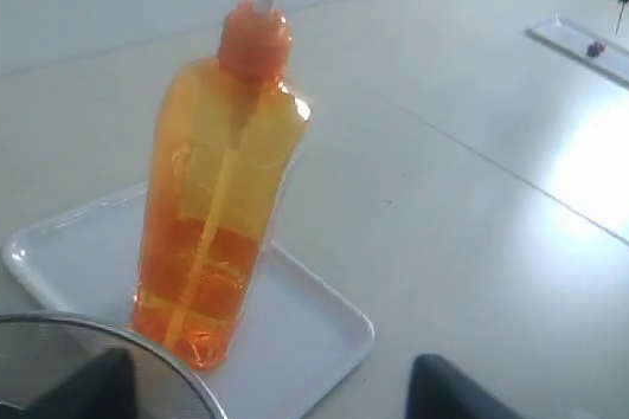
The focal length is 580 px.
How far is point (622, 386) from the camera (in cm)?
50.1
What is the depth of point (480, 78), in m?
0.968
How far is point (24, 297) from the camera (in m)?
0.450
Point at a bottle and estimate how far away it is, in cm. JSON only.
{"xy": [212, 226], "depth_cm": 33.1}
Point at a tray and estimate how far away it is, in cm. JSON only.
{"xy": [303, 337], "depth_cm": 47.3}
